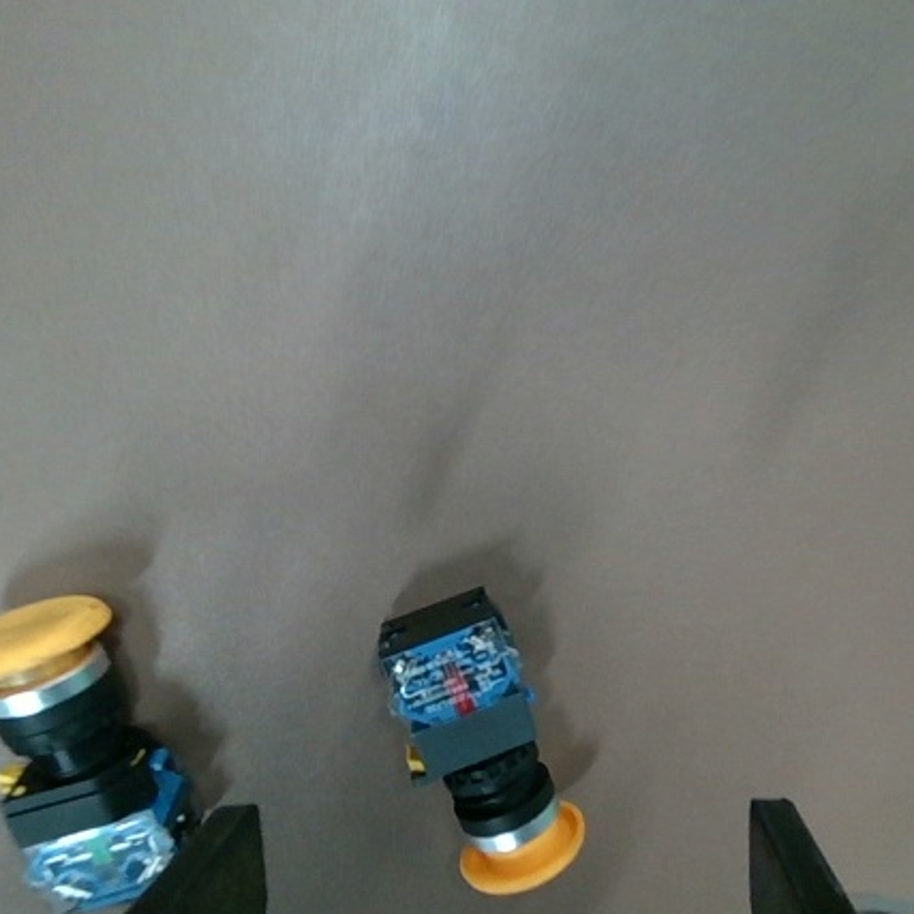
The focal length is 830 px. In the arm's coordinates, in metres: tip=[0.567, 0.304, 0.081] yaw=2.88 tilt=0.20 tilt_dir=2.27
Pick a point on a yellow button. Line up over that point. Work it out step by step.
Yellow button: pixel (476, 737)
Where the gripper would land: (482, 691)
Error right in the picture ~ -0.002 m
Error up in the picture ~ -0.013 m
Picture right, in the arm's axes = (cos(yaw), sin(yaw)) = (cos(2.88), sin(2.88)) = (-0.966, 0.259)
Picture up, in the arm's axes = (-sin(yaw), cos(yaw)) = (-0.259, -0.966)
Move = error right * picture right + error up * picture up = -0.002 * (-0.966, 0.259) + (-0.013) * (-0.259, -0.966) = (0.005, 0.012) m
Goal = tip + move = (0.567, 0.304) + (0.005, 0.012) = (0.572, 0.316) m
Distance to move = sqrt(0.005**2 + 0.012**2) = 0.013 m
Lined up already (within 0.02 m)? 0.013 < 0.02, so yes
